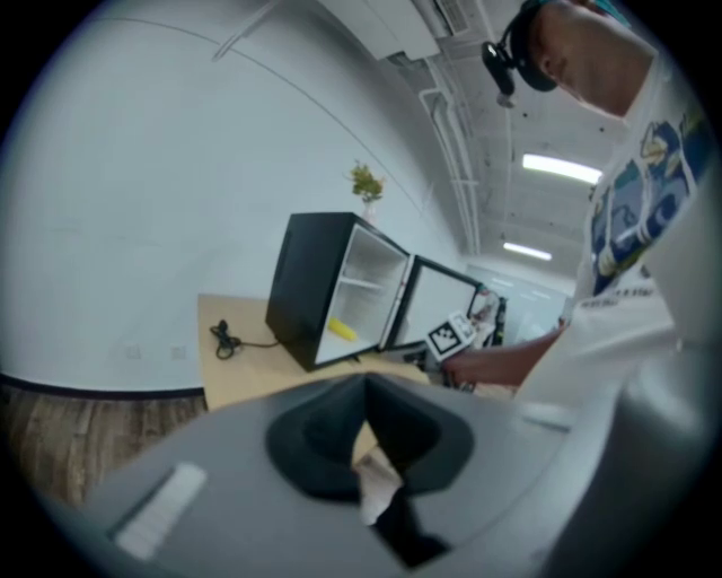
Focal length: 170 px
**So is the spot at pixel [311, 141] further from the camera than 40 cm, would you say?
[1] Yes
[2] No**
[1]

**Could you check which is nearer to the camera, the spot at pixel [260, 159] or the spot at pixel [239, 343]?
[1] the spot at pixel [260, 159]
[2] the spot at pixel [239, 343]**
[2]

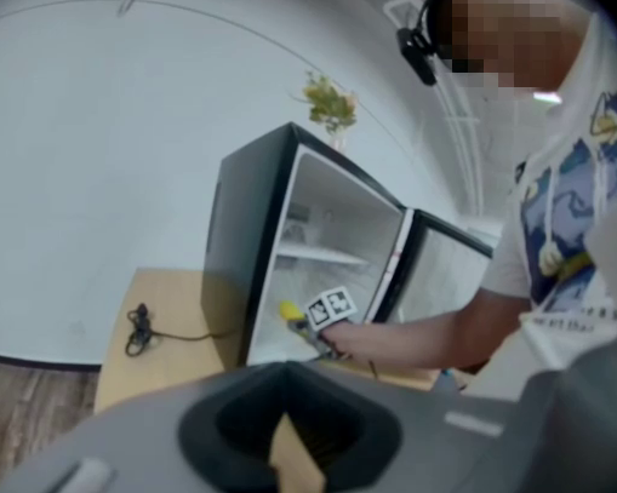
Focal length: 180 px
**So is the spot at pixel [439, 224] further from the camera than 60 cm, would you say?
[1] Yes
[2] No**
[2]

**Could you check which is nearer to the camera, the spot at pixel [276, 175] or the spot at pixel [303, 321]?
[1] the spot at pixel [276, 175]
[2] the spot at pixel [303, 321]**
[1]

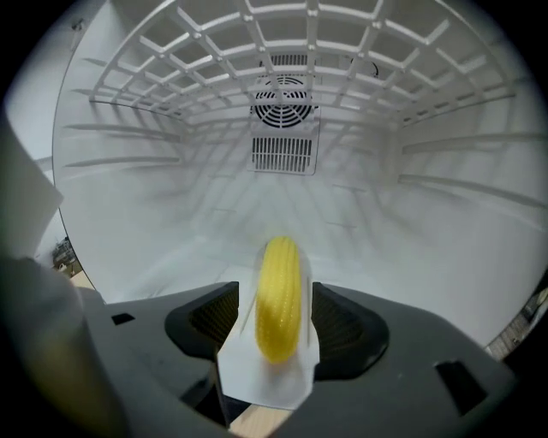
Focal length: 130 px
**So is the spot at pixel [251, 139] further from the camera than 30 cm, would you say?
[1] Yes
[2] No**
[2]

